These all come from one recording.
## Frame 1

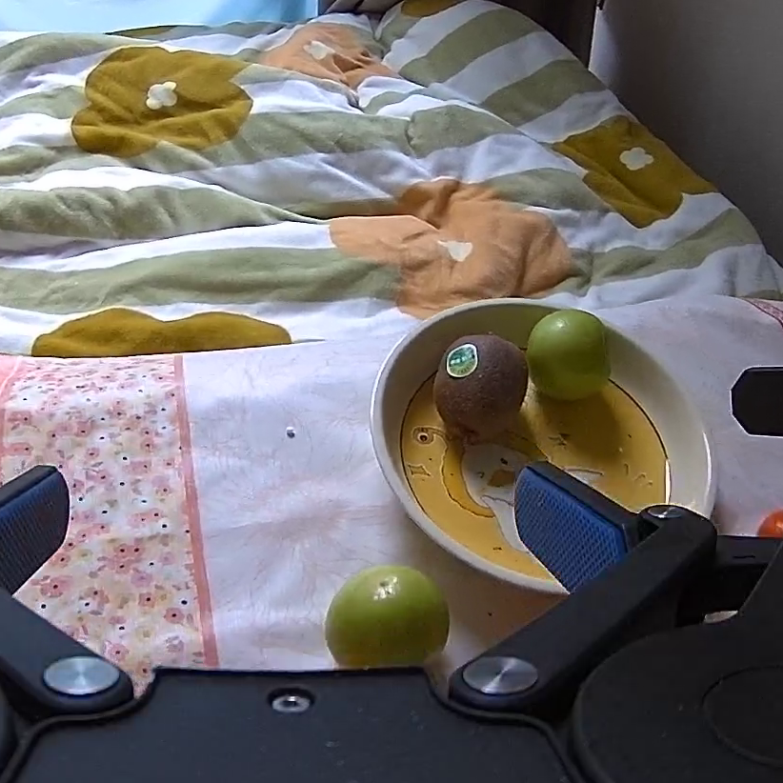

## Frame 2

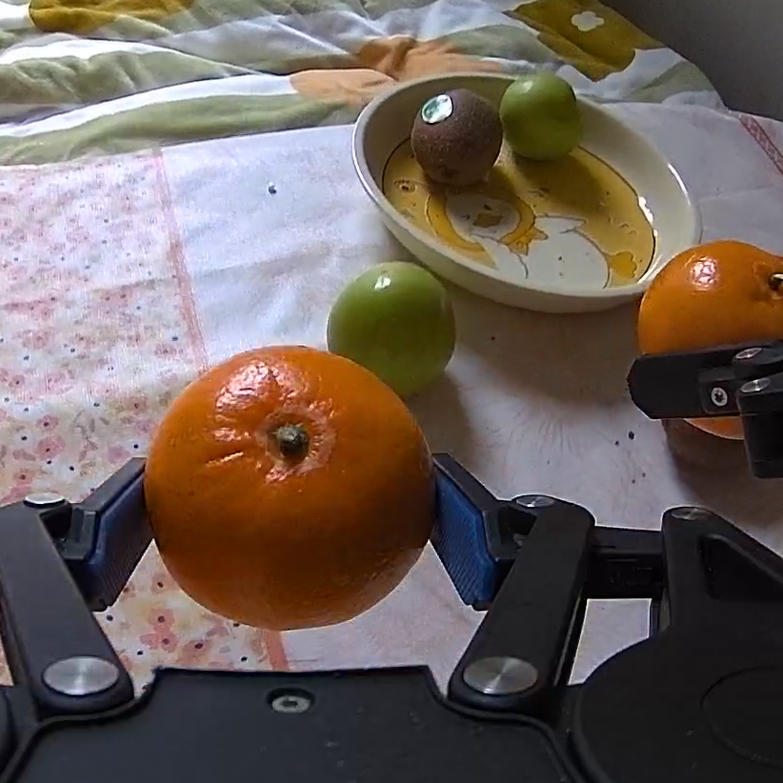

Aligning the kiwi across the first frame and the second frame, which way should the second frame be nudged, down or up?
Down

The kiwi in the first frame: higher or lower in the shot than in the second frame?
Lower

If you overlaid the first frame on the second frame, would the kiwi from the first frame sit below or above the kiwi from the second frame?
Below

